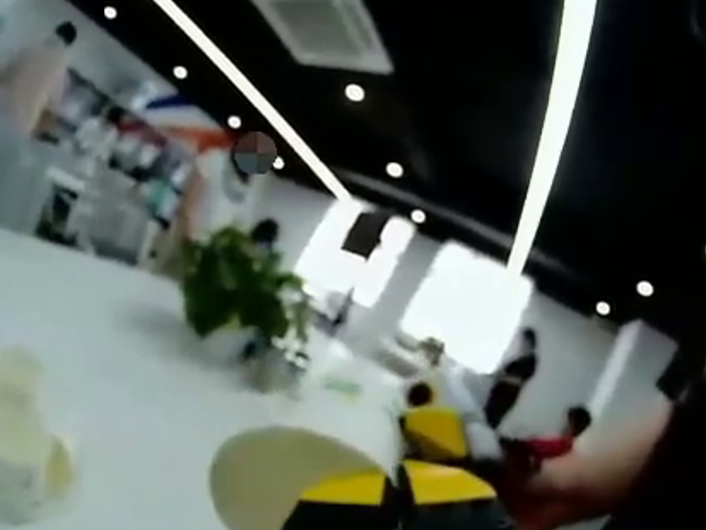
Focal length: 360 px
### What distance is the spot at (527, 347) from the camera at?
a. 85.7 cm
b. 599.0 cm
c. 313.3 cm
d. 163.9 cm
c

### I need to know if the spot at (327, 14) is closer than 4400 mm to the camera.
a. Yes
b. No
a

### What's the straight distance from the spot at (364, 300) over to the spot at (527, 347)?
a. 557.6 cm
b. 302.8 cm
b

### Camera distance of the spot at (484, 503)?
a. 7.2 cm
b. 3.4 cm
a

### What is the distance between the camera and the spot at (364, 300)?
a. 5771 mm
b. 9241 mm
a

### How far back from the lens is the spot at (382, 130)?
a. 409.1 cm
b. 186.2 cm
a

